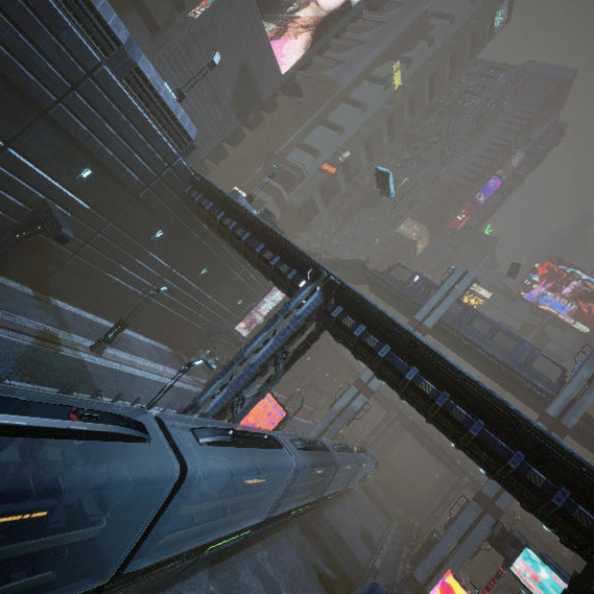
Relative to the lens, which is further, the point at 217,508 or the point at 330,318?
the point at 330,318

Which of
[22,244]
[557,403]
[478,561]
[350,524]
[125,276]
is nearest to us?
[22,244]

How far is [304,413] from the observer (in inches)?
2070

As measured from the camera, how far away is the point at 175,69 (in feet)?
90.9

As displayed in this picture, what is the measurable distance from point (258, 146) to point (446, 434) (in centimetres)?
6044

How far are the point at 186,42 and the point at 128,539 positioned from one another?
33330 mm

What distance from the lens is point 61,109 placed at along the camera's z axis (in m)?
15.8

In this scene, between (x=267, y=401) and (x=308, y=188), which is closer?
(x=267, y=401)

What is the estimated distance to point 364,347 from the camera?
46.6ft

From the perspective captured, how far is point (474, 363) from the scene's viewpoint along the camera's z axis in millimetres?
37610

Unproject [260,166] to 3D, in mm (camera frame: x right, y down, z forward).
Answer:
(-6520, -23462, 59120)

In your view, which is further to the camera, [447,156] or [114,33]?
[447,156]

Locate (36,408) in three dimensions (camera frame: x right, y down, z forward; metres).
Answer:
(-4.21, 1.79, 5.46)

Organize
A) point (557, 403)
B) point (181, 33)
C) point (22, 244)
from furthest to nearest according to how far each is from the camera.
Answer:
point (557, 403)
point (181, 33)
point (22, 244)

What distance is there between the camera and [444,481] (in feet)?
260

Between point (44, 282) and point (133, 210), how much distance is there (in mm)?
6786

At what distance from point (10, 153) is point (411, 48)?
220 feet

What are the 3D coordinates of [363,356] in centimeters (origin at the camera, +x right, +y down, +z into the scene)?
(289, 254, 1449)

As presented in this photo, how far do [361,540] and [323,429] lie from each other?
10521 millimetres

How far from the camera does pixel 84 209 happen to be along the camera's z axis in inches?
753

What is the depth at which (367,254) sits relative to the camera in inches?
3063

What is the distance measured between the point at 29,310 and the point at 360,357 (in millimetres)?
17538

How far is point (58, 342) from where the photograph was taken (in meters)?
17.7
